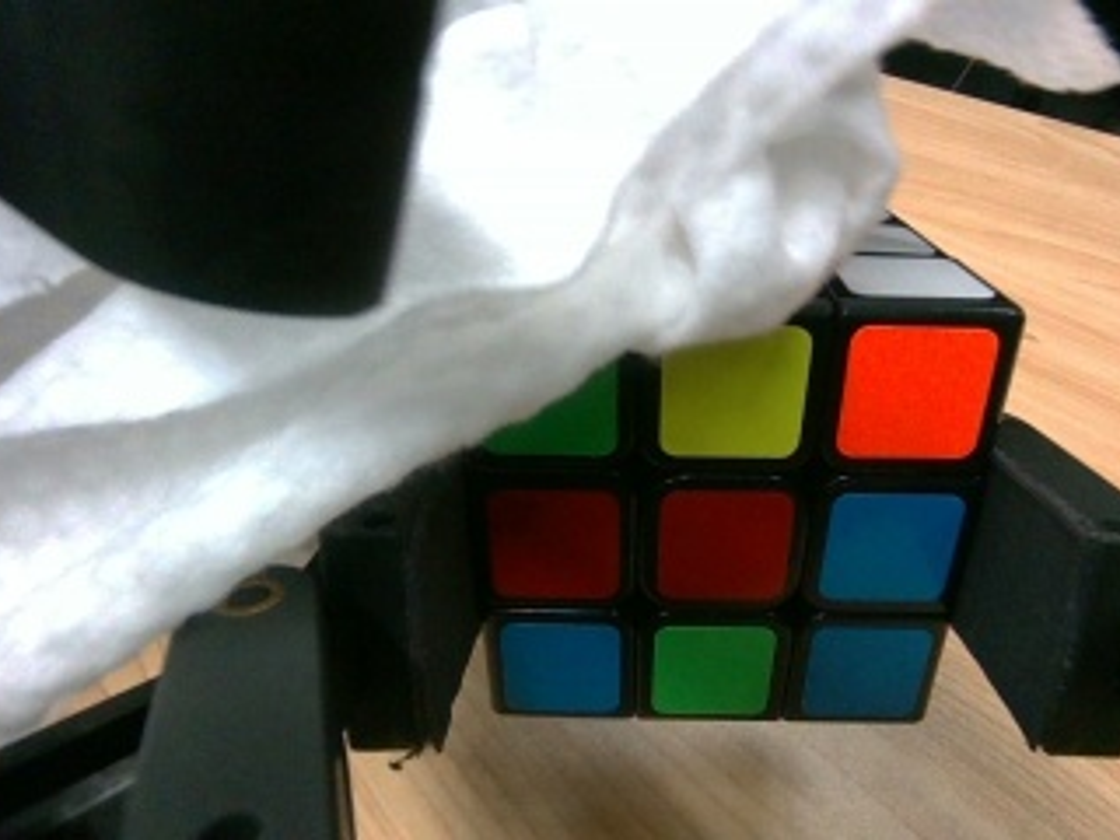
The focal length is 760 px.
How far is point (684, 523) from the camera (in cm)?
8.7
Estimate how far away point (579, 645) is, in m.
0.09
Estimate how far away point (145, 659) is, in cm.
17.8
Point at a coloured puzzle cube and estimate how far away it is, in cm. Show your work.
Pixel: (722, 509)
Endpoints: (474, 464), (981, 472)
Size in the image = sqrt((981 - 474)^2 + (472 - 464)^2) = 507 px
Actual size ≈ 5.7 cm
Distance = focal length * actual size / size in the image = 760 * 5.7 / 507 = 8.5 cm
